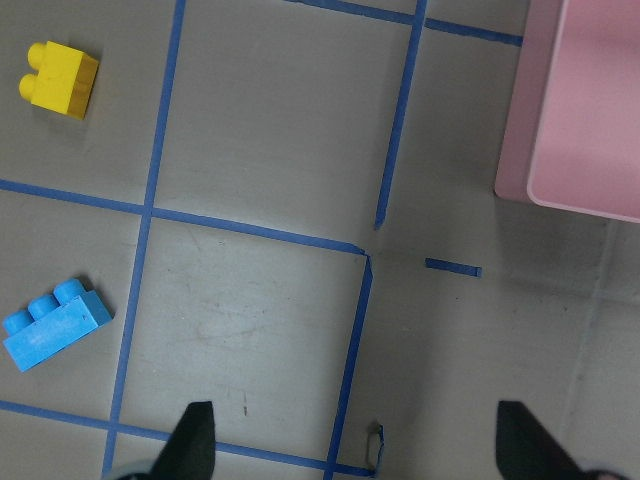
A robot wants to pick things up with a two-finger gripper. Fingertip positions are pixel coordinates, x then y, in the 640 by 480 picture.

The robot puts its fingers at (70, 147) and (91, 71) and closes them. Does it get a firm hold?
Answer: No

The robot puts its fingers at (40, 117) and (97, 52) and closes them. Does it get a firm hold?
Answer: Yes

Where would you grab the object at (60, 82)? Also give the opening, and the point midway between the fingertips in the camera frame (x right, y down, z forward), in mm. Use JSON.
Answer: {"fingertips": [[25, 69], [98, 93]], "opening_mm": 79, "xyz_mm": [-264, -163, 468]}

